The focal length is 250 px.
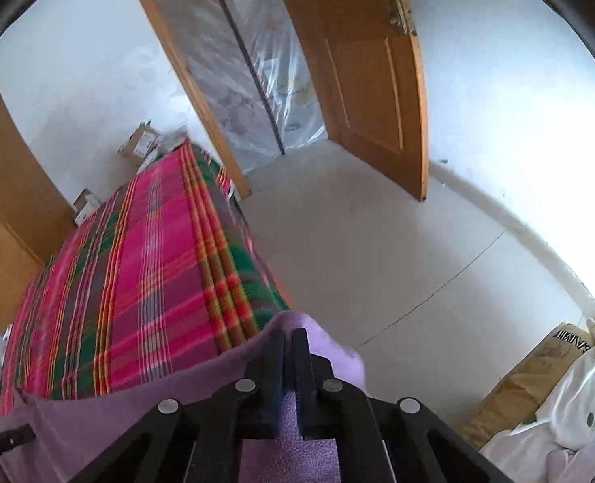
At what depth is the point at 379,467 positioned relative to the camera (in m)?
0.037

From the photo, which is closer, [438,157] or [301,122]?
[438,157]

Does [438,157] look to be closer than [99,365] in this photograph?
No

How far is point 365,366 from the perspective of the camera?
28.69 inches

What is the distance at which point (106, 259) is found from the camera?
276 millimetres

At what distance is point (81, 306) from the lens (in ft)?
0.739

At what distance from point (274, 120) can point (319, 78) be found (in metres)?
0.463

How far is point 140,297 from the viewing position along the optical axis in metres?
0.198

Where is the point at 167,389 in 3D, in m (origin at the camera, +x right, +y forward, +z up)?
(-0.077, 0.113, -0.086)

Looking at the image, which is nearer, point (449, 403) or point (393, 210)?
point (449, 403)

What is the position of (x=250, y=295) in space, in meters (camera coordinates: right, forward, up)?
(-0.033, 0.167, -0.037)

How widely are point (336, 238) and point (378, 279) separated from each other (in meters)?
0.302

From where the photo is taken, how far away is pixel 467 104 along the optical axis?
0.802 m

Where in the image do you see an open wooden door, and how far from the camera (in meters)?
(372, 87), 1.033 meters

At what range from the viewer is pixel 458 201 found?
110.3cm

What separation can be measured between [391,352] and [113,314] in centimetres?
80.2

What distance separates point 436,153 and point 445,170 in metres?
0.115

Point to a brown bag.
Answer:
(534, 374)

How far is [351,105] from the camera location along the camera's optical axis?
1.312m
